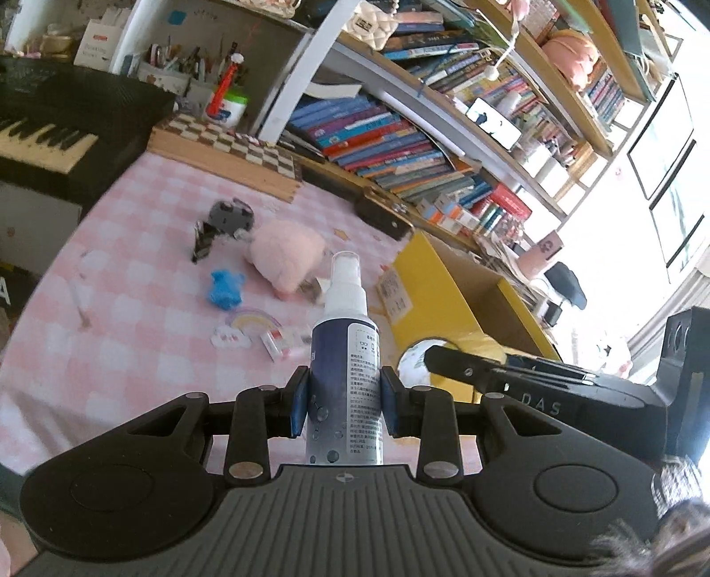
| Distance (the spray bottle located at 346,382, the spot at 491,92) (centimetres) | 89.2 |
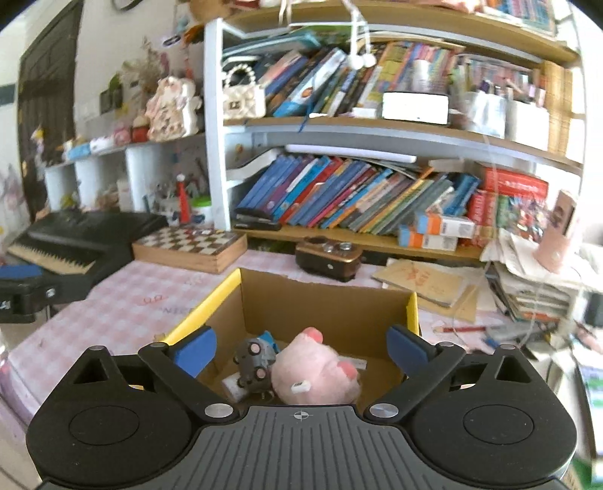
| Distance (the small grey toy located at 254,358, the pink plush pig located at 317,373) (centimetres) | 8.7 |
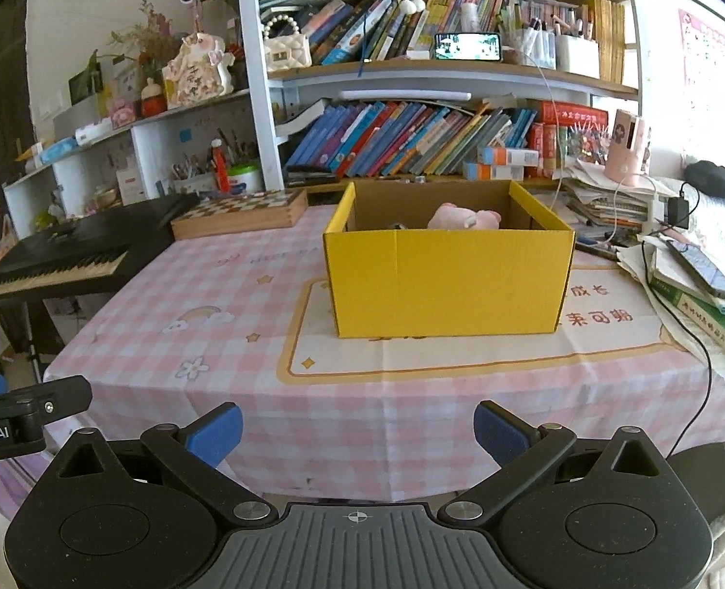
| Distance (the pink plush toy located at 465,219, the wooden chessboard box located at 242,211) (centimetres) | 49.3 |
